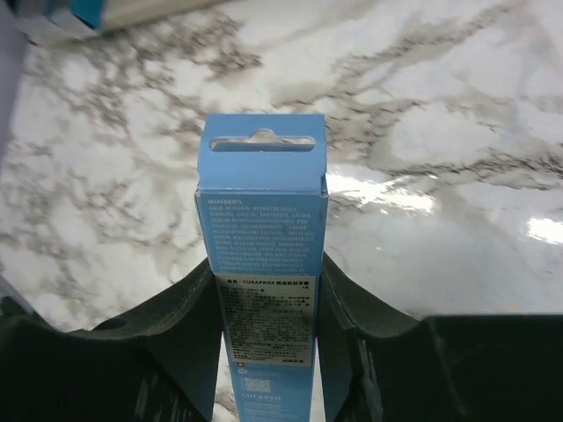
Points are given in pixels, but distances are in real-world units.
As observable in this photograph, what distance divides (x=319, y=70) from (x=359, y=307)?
0.815ft

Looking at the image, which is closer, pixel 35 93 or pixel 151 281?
pixel 151 281

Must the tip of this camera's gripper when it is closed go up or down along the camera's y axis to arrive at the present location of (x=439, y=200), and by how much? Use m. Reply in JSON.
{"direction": "up", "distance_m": 0.028}

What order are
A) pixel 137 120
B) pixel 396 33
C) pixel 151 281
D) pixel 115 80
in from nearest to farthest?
pixel 396 33
pixel 151 281
pixel 137 120
pixel 115 80

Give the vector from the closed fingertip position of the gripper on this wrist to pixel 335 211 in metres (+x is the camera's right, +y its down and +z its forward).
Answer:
(0.046, -0.021, 0.118)

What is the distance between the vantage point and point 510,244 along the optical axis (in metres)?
0.20

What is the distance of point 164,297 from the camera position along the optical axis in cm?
9.3

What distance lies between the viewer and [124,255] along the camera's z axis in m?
0.40

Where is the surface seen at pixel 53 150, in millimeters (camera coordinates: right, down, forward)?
(-355, -96, 525)

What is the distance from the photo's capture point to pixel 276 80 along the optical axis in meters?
0.31

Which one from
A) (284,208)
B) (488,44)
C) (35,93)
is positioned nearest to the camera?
(284,208)

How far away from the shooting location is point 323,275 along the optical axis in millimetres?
110

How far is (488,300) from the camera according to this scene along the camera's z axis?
20.7 cm

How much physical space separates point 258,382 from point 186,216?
232mm

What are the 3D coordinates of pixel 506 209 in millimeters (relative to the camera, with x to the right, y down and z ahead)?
(135, -2, 207)

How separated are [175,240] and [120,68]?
0.848ft

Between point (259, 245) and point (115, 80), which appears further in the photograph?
point (115, 80)

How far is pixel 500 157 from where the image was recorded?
0.21 m

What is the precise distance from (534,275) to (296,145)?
179 millimetres

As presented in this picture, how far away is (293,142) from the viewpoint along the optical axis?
0.347ft

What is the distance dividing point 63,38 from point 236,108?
0.34 m

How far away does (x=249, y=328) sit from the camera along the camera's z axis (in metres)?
0.13

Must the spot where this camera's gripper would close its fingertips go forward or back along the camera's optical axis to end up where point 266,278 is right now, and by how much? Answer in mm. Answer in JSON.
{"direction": "back", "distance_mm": 35}

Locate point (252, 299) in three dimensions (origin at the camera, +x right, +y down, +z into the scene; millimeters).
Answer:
(-11, 30, 120)

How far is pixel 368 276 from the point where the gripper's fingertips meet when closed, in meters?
0.12

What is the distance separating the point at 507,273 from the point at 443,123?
104 mm

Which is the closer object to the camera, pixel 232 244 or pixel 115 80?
pixel 232 244
